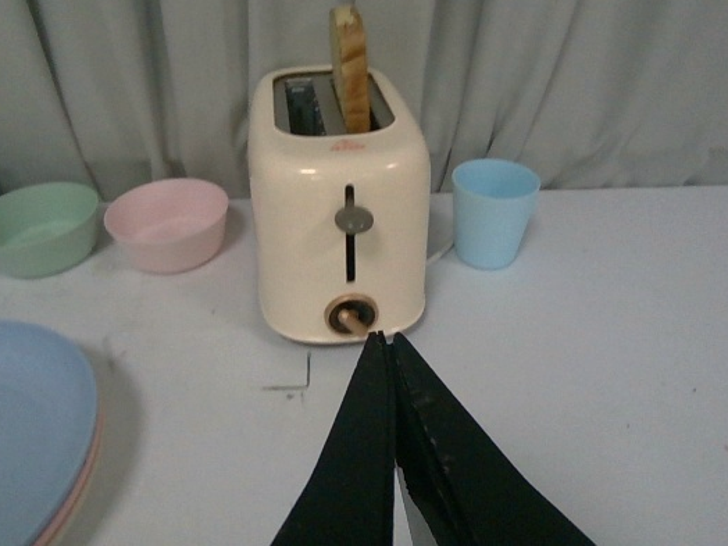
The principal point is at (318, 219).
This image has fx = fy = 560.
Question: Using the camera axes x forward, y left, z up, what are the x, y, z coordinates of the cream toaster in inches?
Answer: (14.0, -0.6, 0.5)

